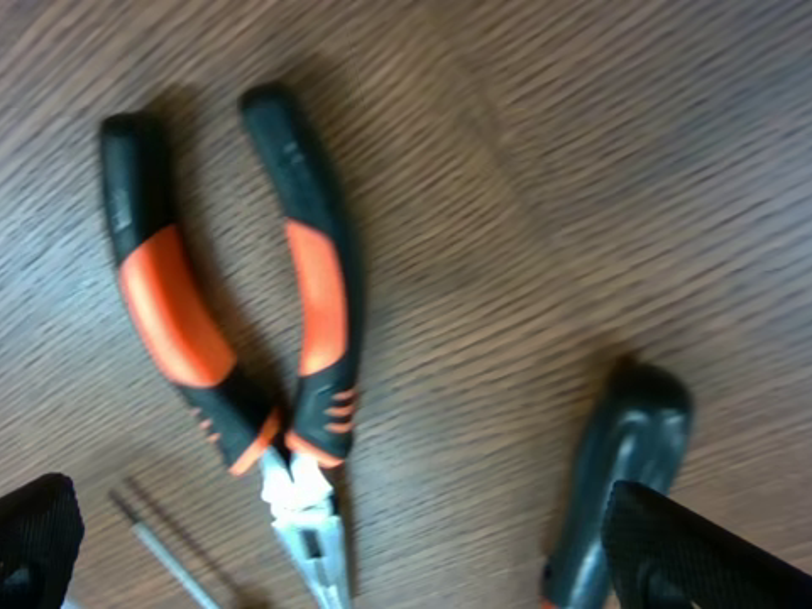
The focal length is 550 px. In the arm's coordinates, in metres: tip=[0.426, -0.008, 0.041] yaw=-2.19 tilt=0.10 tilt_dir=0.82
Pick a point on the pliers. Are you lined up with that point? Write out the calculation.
Pliers: at (301, 447)
Spot straight below the gripper: (356, 385)
Error right in the image ≈ -0.013 m
Error up in the image ≈ -0.018 m
Image right, in the arm's axes = (cos(yaw), sin(yaw)) = (cos(-2.19), sin(-2.19)) = (-0.580, -0.814)
Image up, in the arm's axes = (-sin(yaw), cos(yaw)) = (0.814, -0.580)
Move = error right × image right + error up × image up = -0.013 × (-0.580, -0.814) + (-0.018) × (0.814, -0.580) = (-0.007, 0.021) m
Goal = tip + move = (0.426, -0.008) + (-0.007, 0.021) = (0.419, 0.013) m
Length of the move = √((-0.007)² + 0.021²) = 0.022 m
Lined up (within 0.02 m)? 0.022 ≥ 0.02, so no
